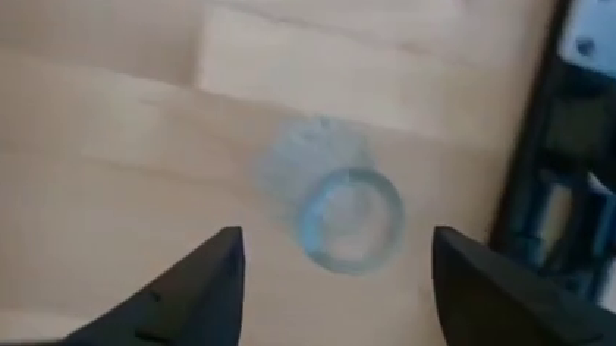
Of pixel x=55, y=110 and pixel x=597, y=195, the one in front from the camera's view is pixel x=55, y=110.
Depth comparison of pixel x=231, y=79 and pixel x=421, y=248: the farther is pixel x=421, y=248.
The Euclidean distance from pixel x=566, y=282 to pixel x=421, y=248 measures 0.091 m.
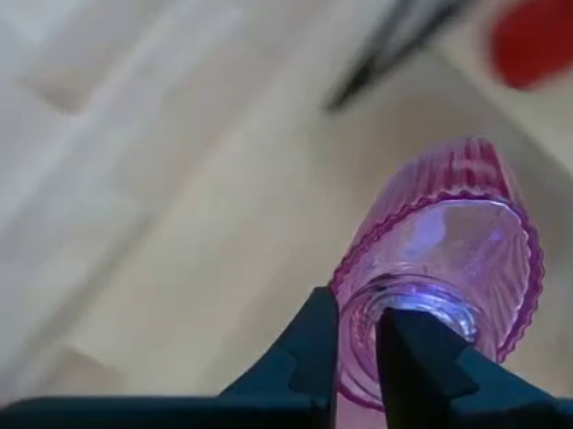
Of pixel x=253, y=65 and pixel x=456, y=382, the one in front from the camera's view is pixel x=456, y=382.
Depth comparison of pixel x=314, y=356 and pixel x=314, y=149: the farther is pixel x=314, y=149.
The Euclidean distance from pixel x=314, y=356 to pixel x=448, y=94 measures 0.417 m.
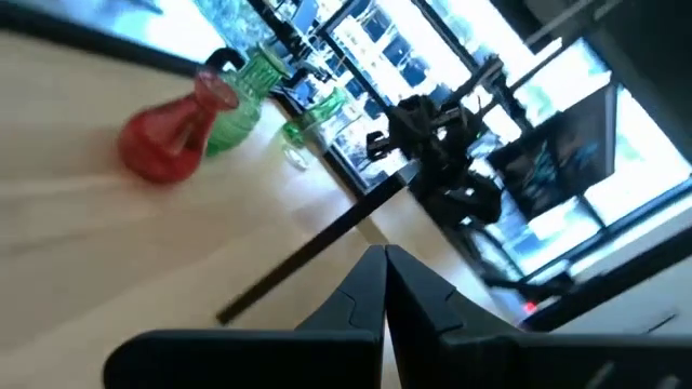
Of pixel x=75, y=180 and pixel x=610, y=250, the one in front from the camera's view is pixel x=75, y=180.
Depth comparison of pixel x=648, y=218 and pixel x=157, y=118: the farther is pixel x=648, y=218.
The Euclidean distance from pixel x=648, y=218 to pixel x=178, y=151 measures 4.194 m.
